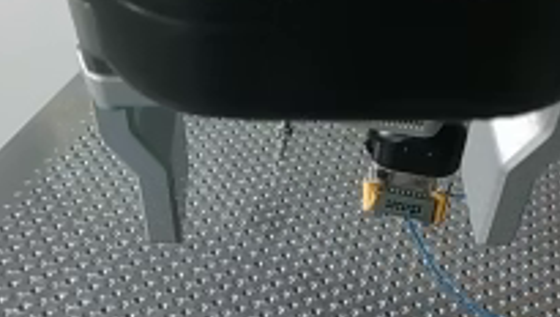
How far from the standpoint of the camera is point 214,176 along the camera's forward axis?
82.5cm

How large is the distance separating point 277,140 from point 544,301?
0.322 metres

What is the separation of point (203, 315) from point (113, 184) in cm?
19.0

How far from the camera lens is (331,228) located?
0.780 metres

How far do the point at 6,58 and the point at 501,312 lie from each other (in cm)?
130.0

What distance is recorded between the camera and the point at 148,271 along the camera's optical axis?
69.6 cm

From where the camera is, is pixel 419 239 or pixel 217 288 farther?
pixel 419 239

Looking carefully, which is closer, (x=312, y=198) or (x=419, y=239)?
(x=419, y=239)

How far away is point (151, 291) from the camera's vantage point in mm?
678

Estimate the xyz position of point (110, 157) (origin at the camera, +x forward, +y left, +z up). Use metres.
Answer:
(0.828, 0.169, 0.001)

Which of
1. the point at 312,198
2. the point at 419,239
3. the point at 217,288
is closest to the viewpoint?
the point at 217,288

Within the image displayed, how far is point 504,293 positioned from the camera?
73.4 cm

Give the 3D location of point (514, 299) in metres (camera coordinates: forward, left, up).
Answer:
(0.731, -0.207, -0.124)

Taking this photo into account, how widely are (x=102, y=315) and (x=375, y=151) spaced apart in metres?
0.249

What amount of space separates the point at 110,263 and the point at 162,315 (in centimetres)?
7.4

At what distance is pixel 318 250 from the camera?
75.1 cm

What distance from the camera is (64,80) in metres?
1.713

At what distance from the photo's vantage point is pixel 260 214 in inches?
30.87

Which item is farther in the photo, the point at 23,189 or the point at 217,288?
the point at 23,189

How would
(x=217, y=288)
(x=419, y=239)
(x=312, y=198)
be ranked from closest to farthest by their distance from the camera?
(x=217, y=288)
(x=419, y=239)
(x=312, y=198)

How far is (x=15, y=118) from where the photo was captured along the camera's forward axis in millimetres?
1802

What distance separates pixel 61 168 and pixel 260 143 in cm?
21.1

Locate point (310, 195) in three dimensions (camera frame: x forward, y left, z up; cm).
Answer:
(82.0, -3.0, -3.7)
